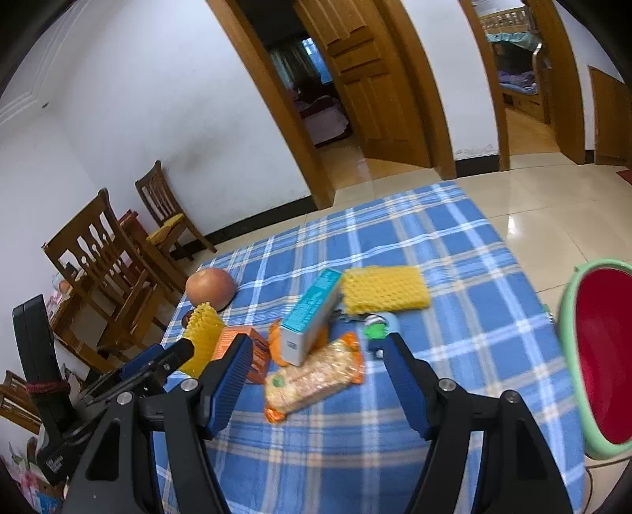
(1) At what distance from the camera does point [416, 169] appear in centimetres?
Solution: 158.8 cm
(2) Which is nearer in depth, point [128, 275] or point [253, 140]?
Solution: Point [128, 275]
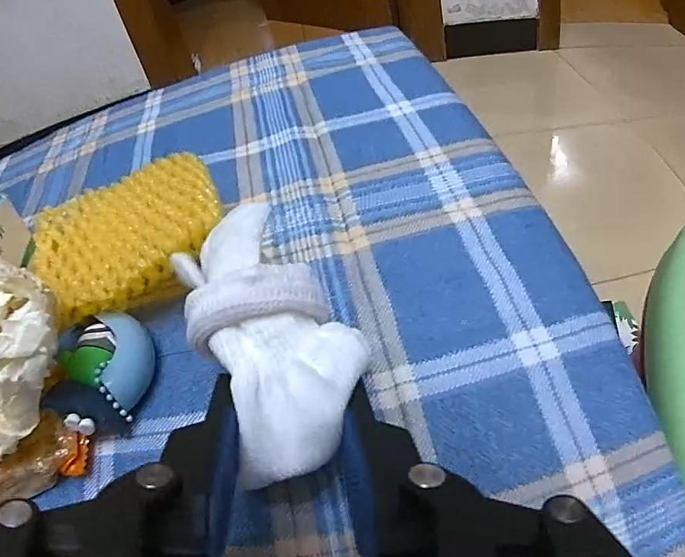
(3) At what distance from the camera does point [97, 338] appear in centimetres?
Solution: 15.2 cm
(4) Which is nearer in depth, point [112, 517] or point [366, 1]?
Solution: Point [112, 517]
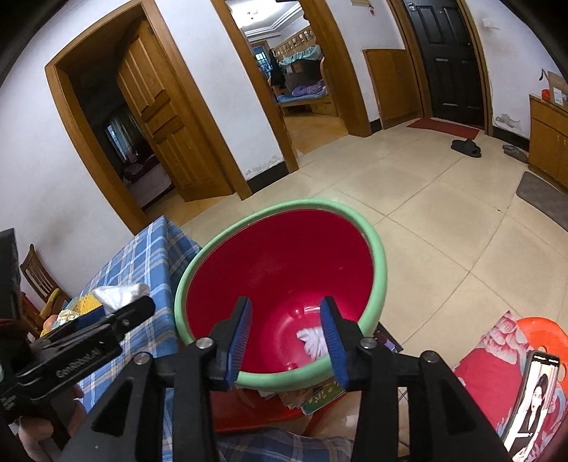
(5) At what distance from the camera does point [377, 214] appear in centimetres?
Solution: 103.2 cm
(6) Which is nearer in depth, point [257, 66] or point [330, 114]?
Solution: Point [257, 66]
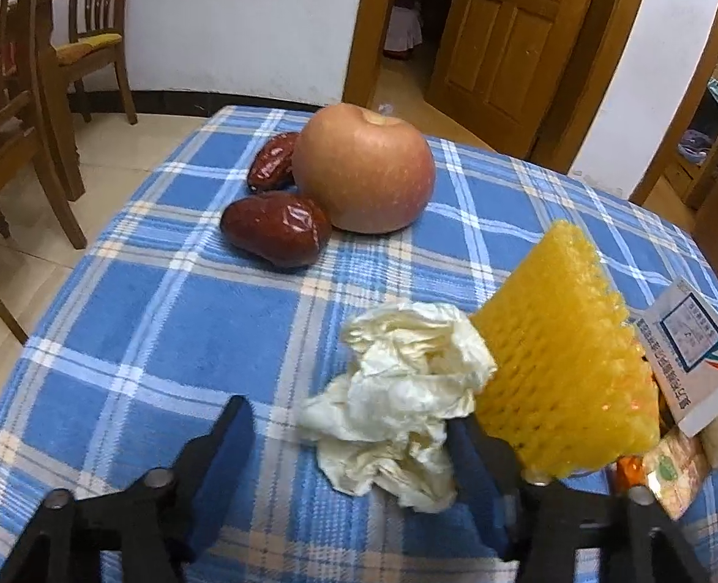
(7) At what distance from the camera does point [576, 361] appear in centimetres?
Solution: 8.0 cm
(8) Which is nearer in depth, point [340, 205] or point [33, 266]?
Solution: Point [340, 205]
